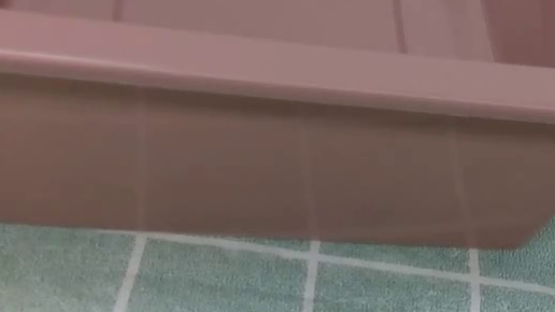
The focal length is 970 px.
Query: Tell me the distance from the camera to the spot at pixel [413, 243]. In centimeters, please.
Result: 28.4
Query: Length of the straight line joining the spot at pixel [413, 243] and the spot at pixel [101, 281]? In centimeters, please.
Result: 8.8
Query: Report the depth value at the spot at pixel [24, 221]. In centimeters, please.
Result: 27.7
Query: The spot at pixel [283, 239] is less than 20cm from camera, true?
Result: Nope
